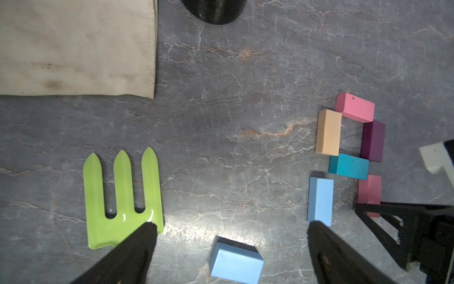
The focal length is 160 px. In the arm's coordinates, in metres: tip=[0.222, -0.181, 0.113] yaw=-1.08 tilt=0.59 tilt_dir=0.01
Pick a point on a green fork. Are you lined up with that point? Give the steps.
Green fork: pixel (107, 232)
Where the gripper would land: (203, 188)
Error right in the image ~ -0.097 m
Error up in the image ~ -0.033 m
Image right, in the arm's axes = (cos(yaw), sin(yaw)) = (cos(-1.08), sin(-1.08)) = (0.471, -0.882)
Image up, in the arm's axes = (-sin(yaw), cos(yaw)) = (0.882, 0.471)
Move = error right * image right + error up * image up = -0.097 * (0.471, -0.882) + (-0.033) * (0.882, 0.471) = (-0.075, 0.070) m
Target = tip + move = (0.222, -0.181) + (-0.075, 0.070) = (0.147, -0.111) m
Length of the move = sqrt((-0.075)**2 + 0.070**2) = 0.103 m
Lined up (within 0.02 m)? 0.103 >= 0.02, so no
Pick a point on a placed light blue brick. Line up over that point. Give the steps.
Placed light blue brick: pixel (235, 263)
Where the gripper would land: (203, 188)
Error right in the image ~ 0.036 m
Error up in the image ~ -0.082 m
Image right, in the arm's axes = (cos(yaw), sin(yaw)) = (cos(-1.08), sin(-1.08)) = (0.471, -0.882)
Image up, in the arm's axes = (-sin(yaw), cos(yaw)) = (0.882, 0.471)
Move = error right * image right + error up * image up = 0.036 * (0.471, -0.882) + (-0.082) * (0.882, 0.471) = (-0.055, -0.070) m
Target = tip + move = (0.222, -0.181) + (-0.055, -0.070) = (0.167, -0.251) m
Length of the move = sqrt((-0.055)**2 + (-0.070)**2) = 0.089 m
Lined up already (within 0.02 m)? 0.089 >= 0.02, so no
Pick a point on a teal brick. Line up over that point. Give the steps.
Teal brick: pixel (347, 166)
Where the gripper would land: (203, 188)
Error right in the image ~ 0.209 m
Error up in the image ~ 0.020 m
Image right, in the arm's axes = (cos(yaw), sin(yaw)) = (cos(-1.08), sin(-1.08)) = (0.471, -0.882)
Image up, in the arm's axes = (-sin(yaw), cos(yaw)) = (0.882, 0.471)
Move = error right * image right + error up * image up = 0.209 * (0.471, -0.882) + 0.020 * (0.882, 0.471) = (0.116, -0.175) m
Target = tip + move = (0.222, -0.181) + (0.116, -0.175) = (0.338, -0.356) m
Length of the move = sqrt(0.116**2 + (-0.175)**2) = 0.210 m
Lined up already (within 0.02 m)? 0.210 >= 0.02, so no
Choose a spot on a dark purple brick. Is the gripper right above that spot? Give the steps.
Dark purple brick: pixel (372, 143)
Where the gripper would land: (203, 188)
Error right in the image ~ 0.262 m
Error up in the image ~ 0.051 m
Image right, in the arm's axes = (cos(yaw), sin(yaw)) = (cos(-1.08), sin(-1.08)) = (0.471, -0.882)
Image up, in the arm's axes = (-sin(yaw), cos(yaw)) = (0.882, 0.471)
Move = error right * image right + error up * image up = 0.262 * (0.471, -0.882) + 0.051 * (0.882, 0.471) = (0.168, -0.207) m
Target = tip + move = (0.222, -0.181) + (0.168, -0.207) = (0.390, -0.388) m
Length of the move = sqrt(0.168**2 + (-0.207)**2) = 0.267 m
Lined up (within 0.02 m)? 0.267 >= 0.02, so no
